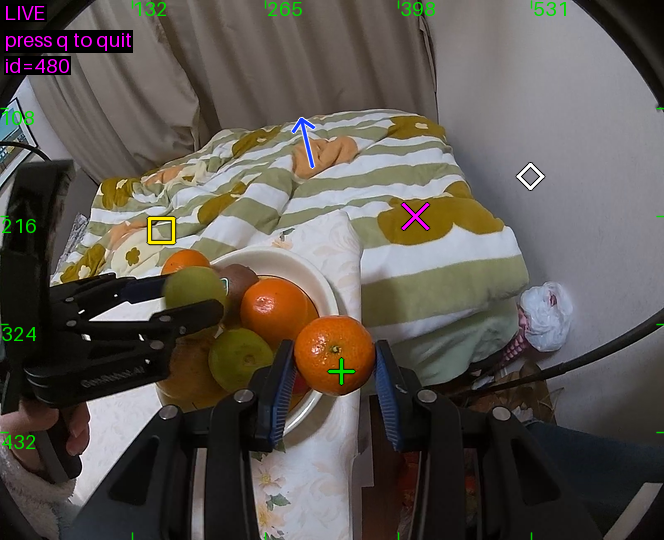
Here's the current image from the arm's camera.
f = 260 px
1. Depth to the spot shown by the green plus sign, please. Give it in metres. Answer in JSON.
{"value_m": 0.104}
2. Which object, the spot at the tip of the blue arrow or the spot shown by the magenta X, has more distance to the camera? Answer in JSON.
{"value": "spot at the tip of the blue arrow"}
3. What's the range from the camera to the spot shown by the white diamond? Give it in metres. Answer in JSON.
{"value_m": 0.457}
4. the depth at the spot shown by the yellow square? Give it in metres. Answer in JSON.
{"value_m": 0.690}
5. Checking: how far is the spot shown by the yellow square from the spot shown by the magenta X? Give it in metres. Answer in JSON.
{"value_m": 0.763}
